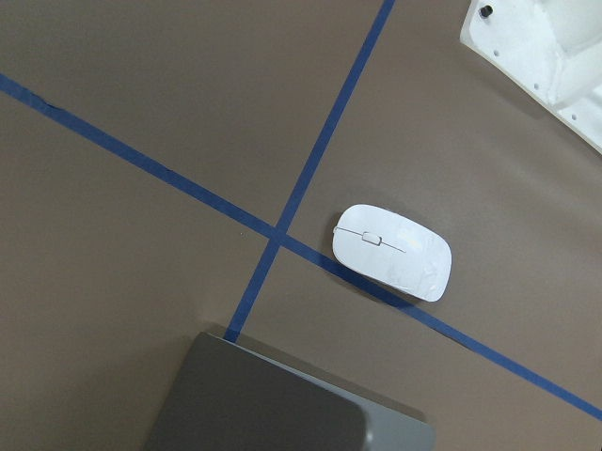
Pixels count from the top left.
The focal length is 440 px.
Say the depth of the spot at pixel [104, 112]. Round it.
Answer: 12 inches
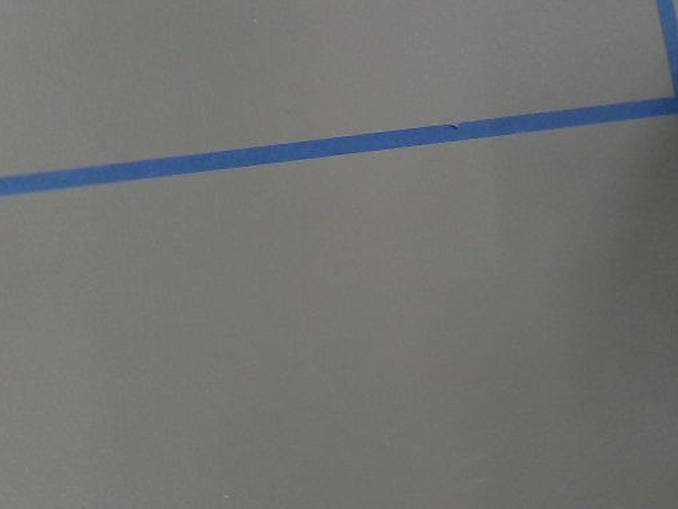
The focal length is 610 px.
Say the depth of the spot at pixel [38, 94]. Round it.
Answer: 13 inches
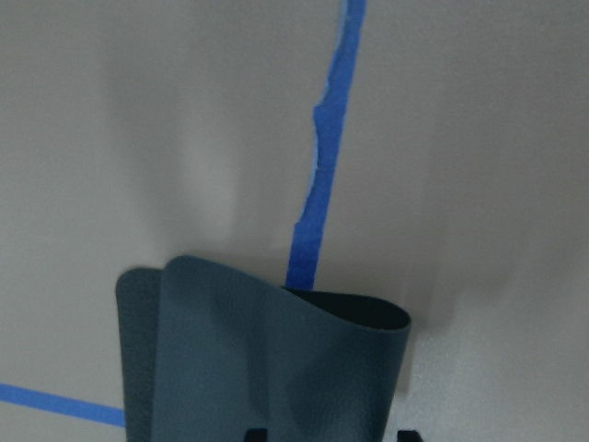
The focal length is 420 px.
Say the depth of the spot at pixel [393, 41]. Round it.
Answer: 5 inches
